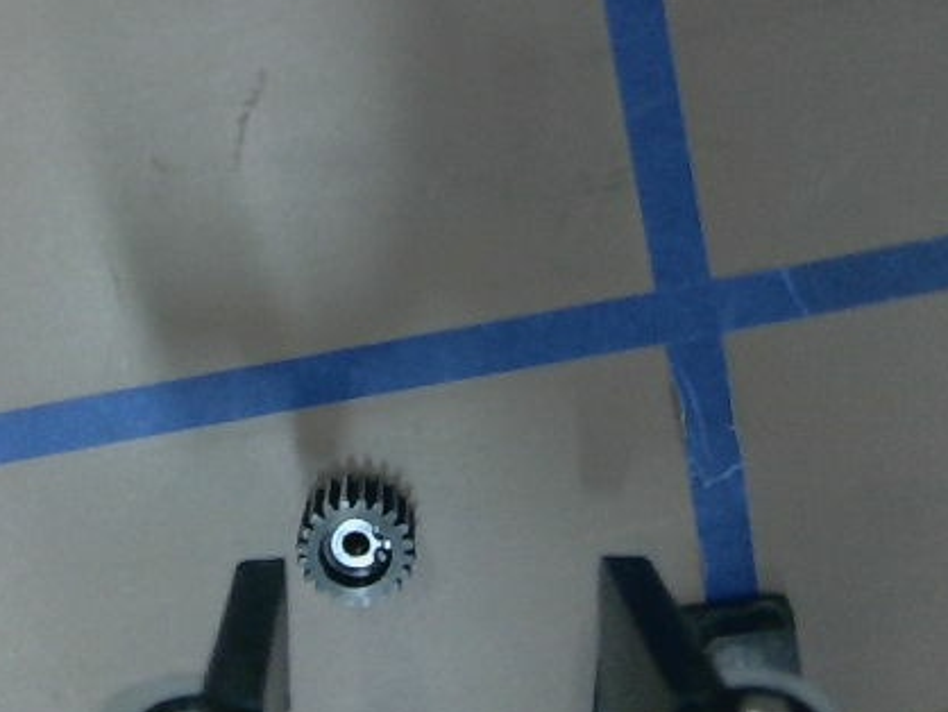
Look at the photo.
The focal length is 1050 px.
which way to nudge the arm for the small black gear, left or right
Left
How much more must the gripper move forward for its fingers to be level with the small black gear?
0.035 m
